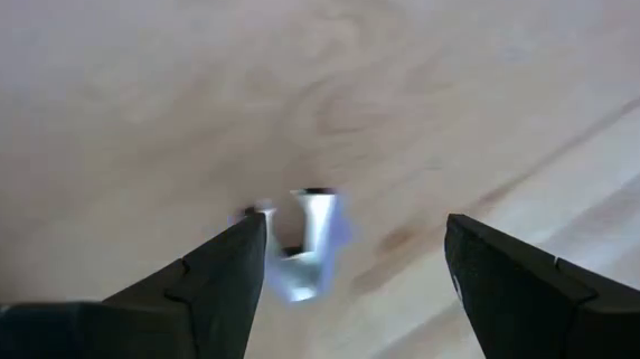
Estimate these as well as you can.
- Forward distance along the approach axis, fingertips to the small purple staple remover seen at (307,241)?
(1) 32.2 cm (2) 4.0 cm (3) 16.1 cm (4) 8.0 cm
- 2
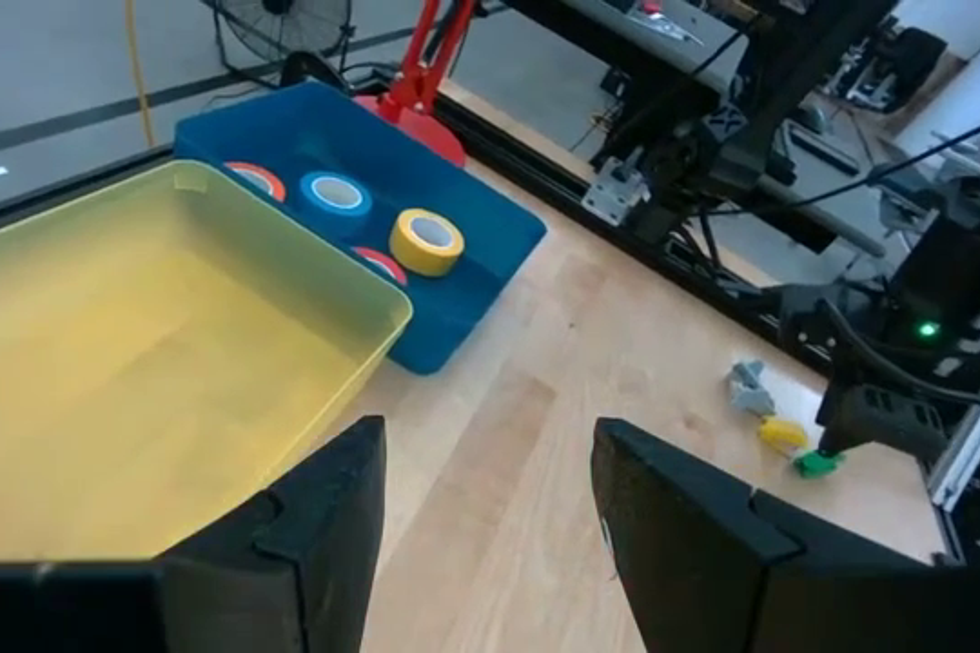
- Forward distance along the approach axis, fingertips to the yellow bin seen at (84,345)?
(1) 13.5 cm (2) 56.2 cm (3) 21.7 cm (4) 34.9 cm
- 3
